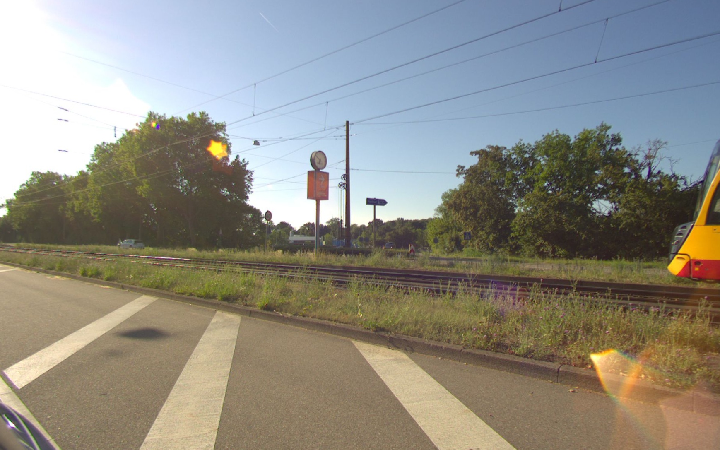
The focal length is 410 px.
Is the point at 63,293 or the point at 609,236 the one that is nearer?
the point at 63,293

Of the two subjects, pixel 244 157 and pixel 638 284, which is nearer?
pixel 638 284

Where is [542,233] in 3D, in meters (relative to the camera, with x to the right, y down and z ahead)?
(15.69, 0.71, 35.69)

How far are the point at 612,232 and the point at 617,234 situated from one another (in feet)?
4.09

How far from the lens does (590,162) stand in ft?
117

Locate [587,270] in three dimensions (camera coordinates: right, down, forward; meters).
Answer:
(6.61, 1.29, 12.05)

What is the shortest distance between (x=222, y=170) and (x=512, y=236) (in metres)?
37.9

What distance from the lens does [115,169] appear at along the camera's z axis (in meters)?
58.1

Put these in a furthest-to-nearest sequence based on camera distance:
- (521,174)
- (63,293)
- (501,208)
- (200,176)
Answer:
(200,176) > (501,208) > (521,174) > (63,293)

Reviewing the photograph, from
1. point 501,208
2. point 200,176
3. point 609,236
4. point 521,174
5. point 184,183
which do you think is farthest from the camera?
point 184,183

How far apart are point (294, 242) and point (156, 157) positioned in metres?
26.5

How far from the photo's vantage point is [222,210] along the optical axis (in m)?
58.9

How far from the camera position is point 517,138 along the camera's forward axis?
138ft

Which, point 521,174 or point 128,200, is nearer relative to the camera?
point 521,174

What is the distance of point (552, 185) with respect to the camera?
3904 centimetres

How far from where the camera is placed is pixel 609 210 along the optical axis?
109 ft

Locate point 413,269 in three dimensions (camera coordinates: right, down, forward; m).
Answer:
(1.94, 1.56, 14.91)

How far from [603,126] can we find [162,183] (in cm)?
4905

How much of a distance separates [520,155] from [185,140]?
42.3m

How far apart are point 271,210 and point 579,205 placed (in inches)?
987

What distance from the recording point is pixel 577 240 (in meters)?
36.3

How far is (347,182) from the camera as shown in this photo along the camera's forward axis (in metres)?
37.0

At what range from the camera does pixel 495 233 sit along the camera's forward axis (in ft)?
139
